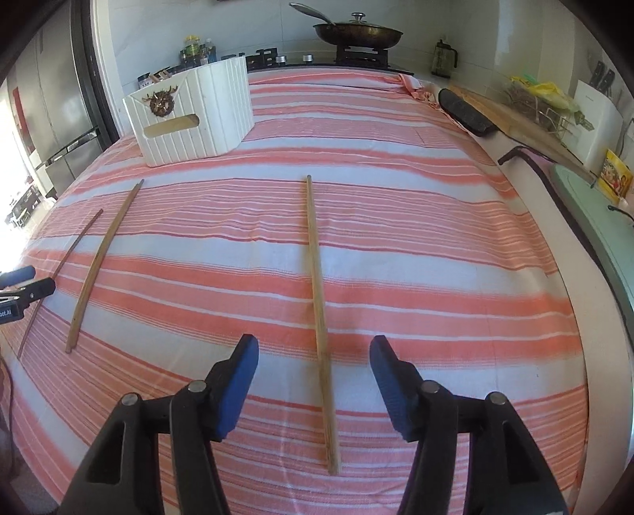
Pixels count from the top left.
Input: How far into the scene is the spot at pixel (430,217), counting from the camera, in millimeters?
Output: 191 mm.
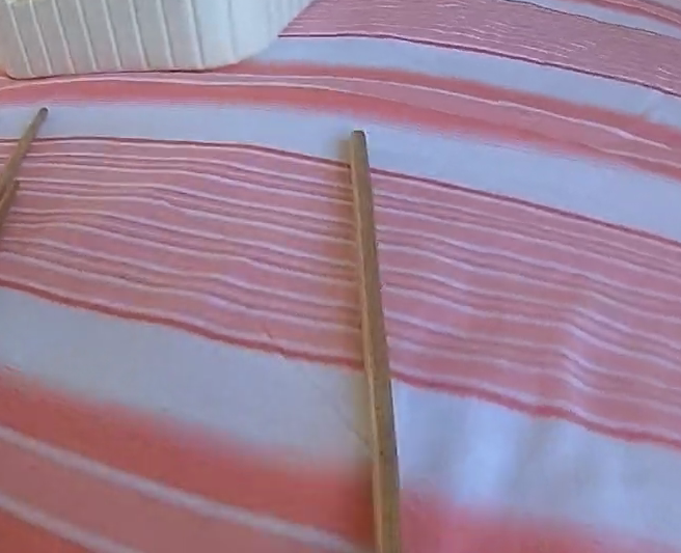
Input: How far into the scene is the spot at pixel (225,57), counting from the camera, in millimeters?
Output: 285 mm.
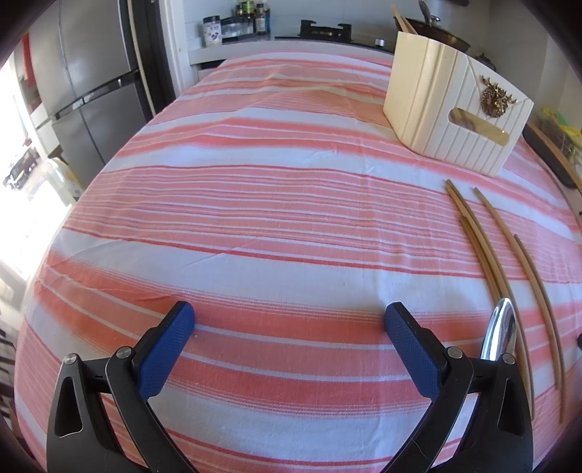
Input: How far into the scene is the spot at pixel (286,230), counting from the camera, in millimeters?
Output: 139 mm.
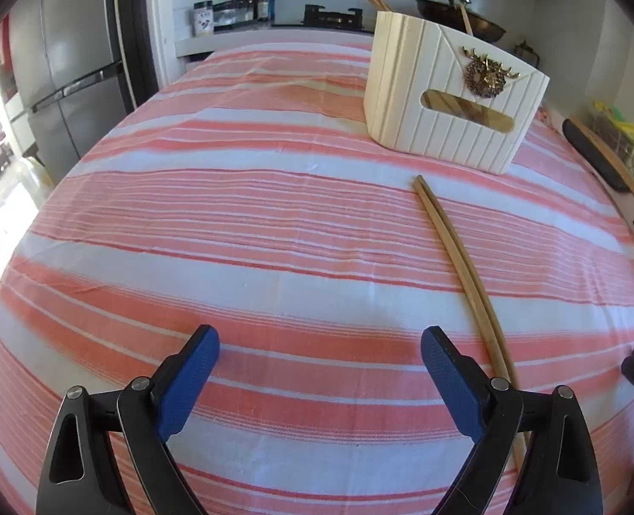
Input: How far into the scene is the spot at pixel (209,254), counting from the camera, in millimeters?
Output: 143 mm.
